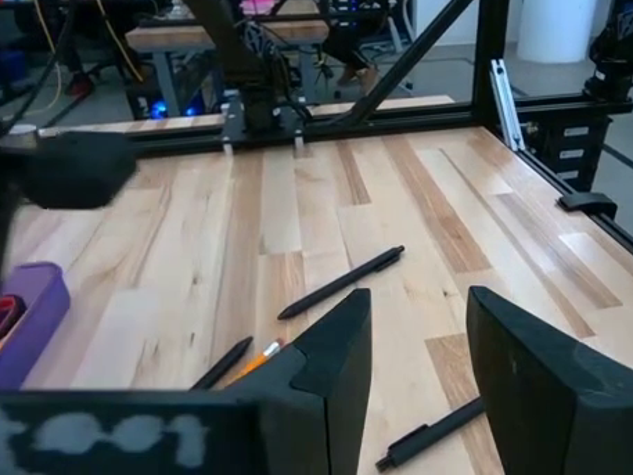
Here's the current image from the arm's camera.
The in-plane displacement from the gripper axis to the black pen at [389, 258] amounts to 0.004 m left and 0.120 m down.
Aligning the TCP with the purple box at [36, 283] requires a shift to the left.
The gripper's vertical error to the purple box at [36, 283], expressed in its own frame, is 0.118 m down.
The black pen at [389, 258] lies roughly 0.331 m from the fingertips.
